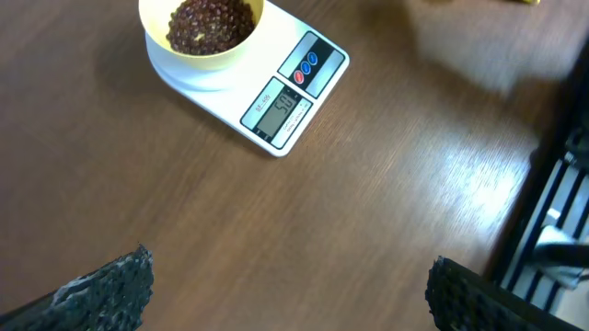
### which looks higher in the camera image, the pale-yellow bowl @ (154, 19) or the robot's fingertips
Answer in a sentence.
The pale-yellow bowl @ (154, 19) is higher in the camera image.

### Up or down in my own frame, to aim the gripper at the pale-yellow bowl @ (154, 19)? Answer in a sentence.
In gripper coordinates, pointing straight at the pale-yellow bowl @ (154, 19) requires the gripper to move up.

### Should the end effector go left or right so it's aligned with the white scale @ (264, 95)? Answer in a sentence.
Relative to the end effector, the white scale @ (264, 95) falls on the left.

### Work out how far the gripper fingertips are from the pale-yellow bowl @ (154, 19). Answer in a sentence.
The pale-yellow bowl @ (154, 19) is located 30.0 cm from the end effector's fingertips.

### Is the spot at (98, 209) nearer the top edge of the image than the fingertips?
Yes.

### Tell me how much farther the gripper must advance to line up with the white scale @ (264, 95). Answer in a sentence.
Projected onto the approach axis, the distance from the fingertips to the white scale @ (264, 95) comes to 26.3 cm.

